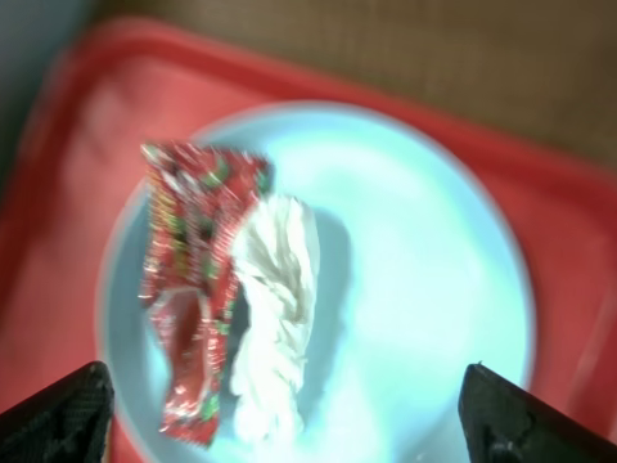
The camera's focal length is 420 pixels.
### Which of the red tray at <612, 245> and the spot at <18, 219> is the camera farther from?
spot at <18, 219>

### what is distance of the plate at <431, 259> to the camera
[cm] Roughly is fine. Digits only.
20

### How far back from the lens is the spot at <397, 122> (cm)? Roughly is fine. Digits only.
20

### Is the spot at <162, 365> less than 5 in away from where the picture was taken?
no

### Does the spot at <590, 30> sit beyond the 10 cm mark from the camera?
yes

